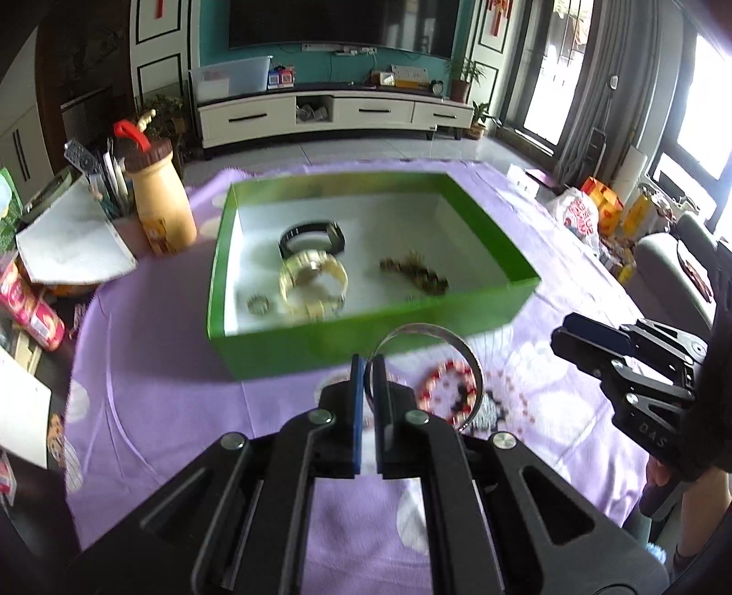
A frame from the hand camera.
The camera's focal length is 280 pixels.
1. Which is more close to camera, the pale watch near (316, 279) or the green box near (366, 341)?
green box
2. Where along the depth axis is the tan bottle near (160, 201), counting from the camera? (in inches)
10
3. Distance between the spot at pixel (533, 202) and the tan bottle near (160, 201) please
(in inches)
26
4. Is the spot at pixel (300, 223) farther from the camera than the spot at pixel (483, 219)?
yep
